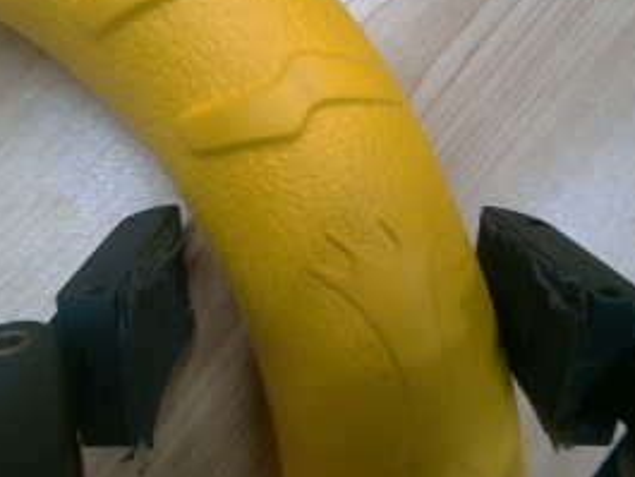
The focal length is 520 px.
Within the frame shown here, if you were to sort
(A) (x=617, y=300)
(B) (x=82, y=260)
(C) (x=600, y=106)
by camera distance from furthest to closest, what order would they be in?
1. (C) (x=600, y=106)
2. (B) (x=82, y=260)
3. (A) (x=617, y=300)

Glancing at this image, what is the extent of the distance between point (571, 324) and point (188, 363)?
0.074m

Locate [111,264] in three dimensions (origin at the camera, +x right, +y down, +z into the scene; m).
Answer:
(-0.030, 0.004, 0.074)

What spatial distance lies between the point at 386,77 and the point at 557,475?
101 millimetres

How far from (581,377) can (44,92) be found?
111 mm

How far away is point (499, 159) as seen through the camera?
0.410 ft

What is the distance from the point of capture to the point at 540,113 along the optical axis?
0.127m

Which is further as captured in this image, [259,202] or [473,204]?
[473,204]

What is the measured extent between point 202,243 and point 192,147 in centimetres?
3.6

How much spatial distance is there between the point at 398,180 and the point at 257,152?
0.069 ft

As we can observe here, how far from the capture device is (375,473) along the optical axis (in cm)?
7.7

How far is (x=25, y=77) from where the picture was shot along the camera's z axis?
106mm

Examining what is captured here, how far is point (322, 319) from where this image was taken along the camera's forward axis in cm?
7.6

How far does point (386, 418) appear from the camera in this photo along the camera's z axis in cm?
7.6

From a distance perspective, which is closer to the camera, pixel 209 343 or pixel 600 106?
pixel 209 343

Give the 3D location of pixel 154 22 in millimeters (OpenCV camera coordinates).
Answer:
(-24, -31, 75)

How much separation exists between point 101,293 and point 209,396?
0.162 ft

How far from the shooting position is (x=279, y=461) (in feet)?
0.365

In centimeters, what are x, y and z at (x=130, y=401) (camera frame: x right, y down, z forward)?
(-2.5, 2.2, 6.9)

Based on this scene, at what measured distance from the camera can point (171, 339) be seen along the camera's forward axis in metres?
0.085

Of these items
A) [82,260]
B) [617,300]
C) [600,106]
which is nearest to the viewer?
[617,300]

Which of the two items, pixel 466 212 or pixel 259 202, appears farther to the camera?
pixel 466 212

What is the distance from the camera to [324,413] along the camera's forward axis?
0.257 feet
